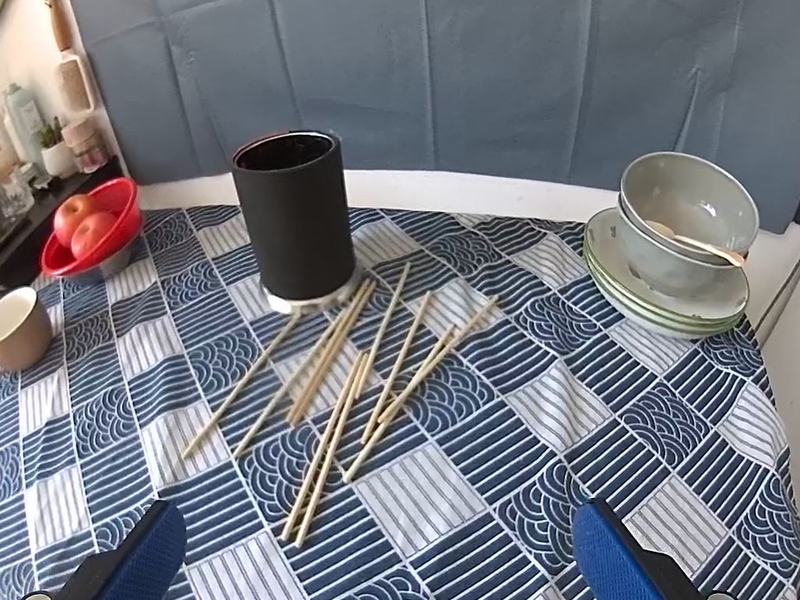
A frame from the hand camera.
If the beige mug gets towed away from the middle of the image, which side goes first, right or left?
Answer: left
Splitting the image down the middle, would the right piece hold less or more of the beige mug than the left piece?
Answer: less
